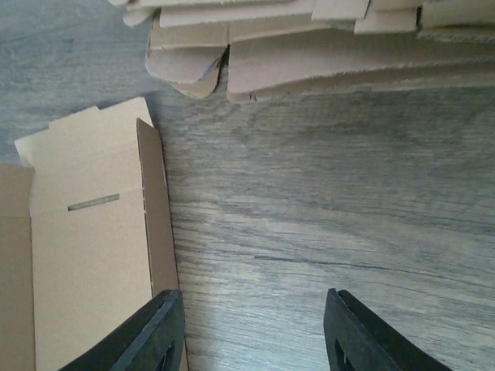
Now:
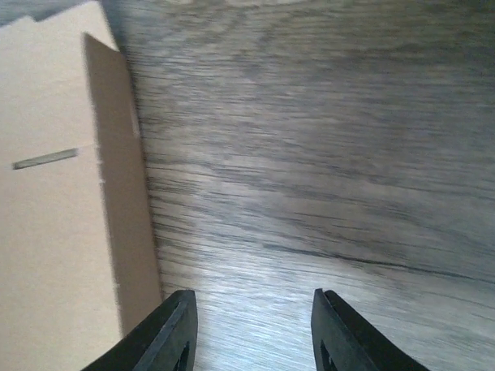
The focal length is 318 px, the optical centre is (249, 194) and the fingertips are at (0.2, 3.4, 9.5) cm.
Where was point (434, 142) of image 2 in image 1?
[361, 181]
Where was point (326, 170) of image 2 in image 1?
[295, 202]
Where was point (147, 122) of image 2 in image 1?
[172, 174]
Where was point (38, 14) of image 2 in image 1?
[98, 104]
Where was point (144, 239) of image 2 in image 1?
[169, 257]
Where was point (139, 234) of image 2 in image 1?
[166, 252]
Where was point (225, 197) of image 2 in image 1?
[227, 224]
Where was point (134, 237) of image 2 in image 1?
[162, 253]
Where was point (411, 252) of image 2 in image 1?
[353, 255]
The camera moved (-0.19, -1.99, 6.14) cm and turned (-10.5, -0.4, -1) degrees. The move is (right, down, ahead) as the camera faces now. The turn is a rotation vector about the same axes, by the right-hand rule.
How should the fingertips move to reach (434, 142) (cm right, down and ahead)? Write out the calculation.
In image 1: (361, 181)
Lens distortion: small
Corrected for the turn = (361, 181) rotated by (10.5, 0.4, 1) degrees = (367, 123)
Shift in x = 367 - 434 = -67 px
Pixels from centre = 367 - 249 = 118 px
Depth = (focal length * move right - pixels from centre * move ahead) / shift = (318 * (-0.19) - 118 * 6.14) / (-67) = (-60.42 - 724.52) / (-67) = -784.94 / (-67) = 11.7 cm
Right of the camera = (x - centre x) * depth / focal length = (434 - 249) * 11.7 / 318 = 6.8 cm
Down from the camera = (y - centre y) * depth / focal length = (142 - 194) * 11.7 / 318 = -1.9 cm
From the fingertips = (right, down, depth) - fingertips = (6.8, -1.9, 11.7) - (0.2, 3.4, 9.5) = (6.6, -5.3, 2.2) cm
Would the fingertips close on that exact spot? no
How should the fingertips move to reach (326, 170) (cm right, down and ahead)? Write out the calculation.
In image 1: (295, 202)
Lens distortion: small
Corrected for the turn = (295, 202) rotated by (10.5, 0.4, 1) degrees = (298, 144)
Shift in x = 298 - 326 = -28 px
Pixels from centre = 298 - 249 = 49 px
Depth = (focal length * move right - pixels from centre * move ahead) / shift = (318 * (-0.19) - 49 * 6.14) / (-28) = (-60.42 - 300.86) / (-28) = -361.28 / (-28) = 12.9 cm
Right of the camera = (x - centre x) * depth / focal length = (326 - 249) * 12.9 / 318 = 3.1 cm
Down from the camera = (y - centre y) * depth / focal length = (170 - 194) * 12.9 / 318 = -1.0 cm
From the fingertips = (right, down, depth) - fingertips = (3.1, -1.0, 12.9) - (0.2, 3.4, 9.5) = (2.9, -4.4, 3.4) cm
Would the fingertips close on that exact spot? no
